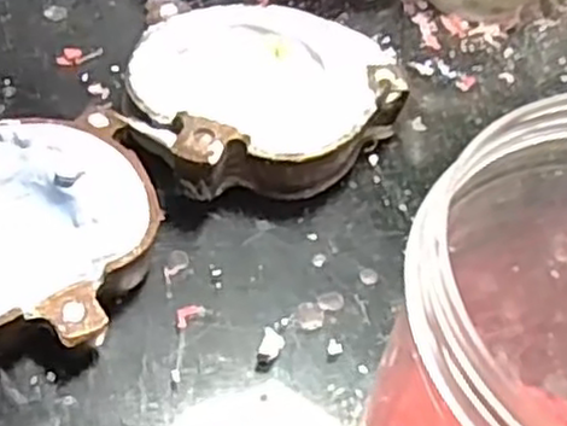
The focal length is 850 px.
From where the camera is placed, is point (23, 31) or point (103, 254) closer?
point (103, 254)

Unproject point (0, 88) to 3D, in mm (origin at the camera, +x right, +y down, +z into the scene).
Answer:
(-128, -56, 372)

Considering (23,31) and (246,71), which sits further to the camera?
(23,31)

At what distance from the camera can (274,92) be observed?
1.143 feet

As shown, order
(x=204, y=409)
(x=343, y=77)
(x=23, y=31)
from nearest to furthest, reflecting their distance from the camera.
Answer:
(x=204, y=409) < (x=343, y=77) < (x=23, y=31)

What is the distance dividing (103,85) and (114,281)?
108 millimetres

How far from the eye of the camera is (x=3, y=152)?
30.8cm

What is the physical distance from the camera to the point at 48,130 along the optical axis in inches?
12.56

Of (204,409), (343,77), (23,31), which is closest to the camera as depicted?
(204,409)

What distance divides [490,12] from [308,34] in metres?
0.110

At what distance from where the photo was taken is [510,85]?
0.415 metres

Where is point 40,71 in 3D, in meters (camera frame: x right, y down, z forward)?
(-0.112, -0.066, 0.383)

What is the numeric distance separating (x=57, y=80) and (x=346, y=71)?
0.131 m

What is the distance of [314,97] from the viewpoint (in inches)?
13.69

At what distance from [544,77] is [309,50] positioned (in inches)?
4.83

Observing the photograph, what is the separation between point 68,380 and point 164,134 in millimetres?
103

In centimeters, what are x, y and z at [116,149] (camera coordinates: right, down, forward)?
(-6.4, -2.5, 32.2)

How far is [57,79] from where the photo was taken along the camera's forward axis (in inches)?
15.02

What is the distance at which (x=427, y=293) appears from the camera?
155 mm

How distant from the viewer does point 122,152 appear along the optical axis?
321 mm

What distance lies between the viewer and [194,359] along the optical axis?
11.92 inches

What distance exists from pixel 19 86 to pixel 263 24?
0.113m

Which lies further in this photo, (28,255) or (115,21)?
(115,21)
